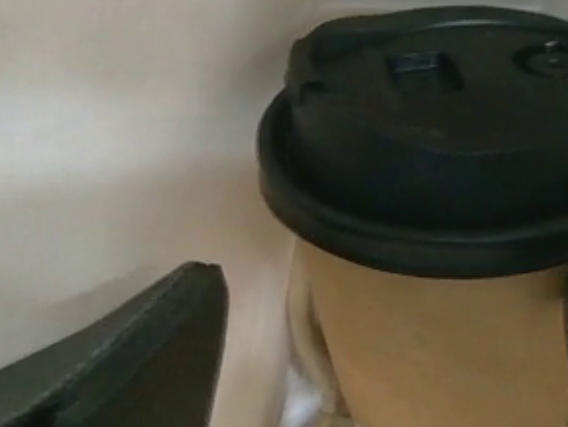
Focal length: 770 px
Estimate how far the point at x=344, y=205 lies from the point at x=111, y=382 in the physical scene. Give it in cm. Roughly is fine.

Approximately 5 cm.

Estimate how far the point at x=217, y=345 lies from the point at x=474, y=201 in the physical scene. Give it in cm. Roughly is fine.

Approximately 5 cm.

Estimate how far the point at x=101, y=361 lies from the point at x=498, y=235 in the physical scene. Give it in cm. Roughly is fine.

Approximately 6 cm.

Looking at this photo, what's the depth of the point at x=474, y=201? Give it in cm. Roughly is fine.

About 12 cm from the camera.

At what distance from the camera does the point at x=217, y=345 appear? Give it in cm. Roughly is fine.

Estimated at 14 cm.

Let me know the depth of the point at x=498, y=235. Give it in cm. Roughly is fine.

12 cm or so.

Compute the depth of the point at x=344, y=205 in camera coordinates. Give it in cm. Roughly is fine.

Roughly 13 cm.

